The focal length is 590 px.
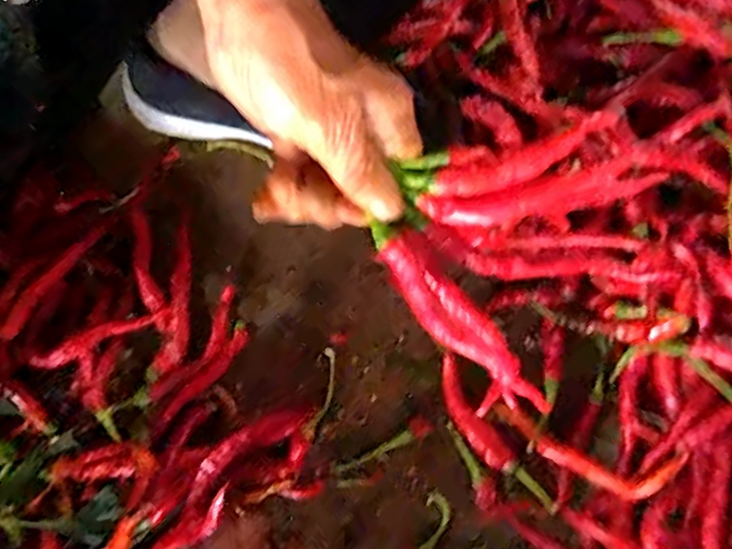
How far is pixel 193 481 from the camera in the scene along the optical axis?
37.4 centimetres

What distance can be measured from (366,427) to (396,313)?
0.082 meters

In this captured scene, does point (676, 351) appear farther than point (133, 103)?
No

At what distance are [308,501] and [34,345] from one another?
0.672ft

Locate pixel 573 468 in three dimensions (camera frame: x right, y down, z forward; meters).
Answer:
(0.133, 0.125, 0.383)

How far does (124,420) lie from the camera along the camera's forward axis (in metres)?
0.398

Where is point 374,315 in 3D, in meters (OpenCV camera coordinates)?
(0.006, 0.029, 0.423)

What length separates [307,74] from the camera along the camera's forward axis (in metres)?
0.229

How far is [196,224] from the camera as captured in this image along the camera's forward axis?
430mm

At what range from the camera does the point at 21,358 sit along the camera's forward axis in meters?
0.381

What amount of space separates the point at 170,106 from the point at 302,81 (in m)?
0.219

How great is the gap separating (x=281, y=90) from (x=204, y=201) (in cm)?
21.9

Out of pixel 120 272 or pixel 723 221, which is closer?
pixel 723 221

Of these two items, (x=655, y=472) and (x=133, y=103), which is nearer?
(x=655, y=472)

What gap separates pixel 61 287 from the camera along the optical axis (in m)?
0.397

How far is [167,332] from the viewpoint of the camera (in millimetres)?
408

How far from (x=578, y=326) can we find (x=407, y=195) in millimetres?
181

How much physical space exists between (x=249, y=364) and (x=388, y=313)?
0.103m

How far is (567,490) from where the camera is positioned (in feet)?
1.275

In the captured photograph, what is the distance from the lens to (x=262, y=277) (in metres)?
0.425

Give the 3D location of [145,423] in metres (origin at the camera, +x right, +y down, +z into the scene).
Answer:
(-0.146, 0.099, 0.391)
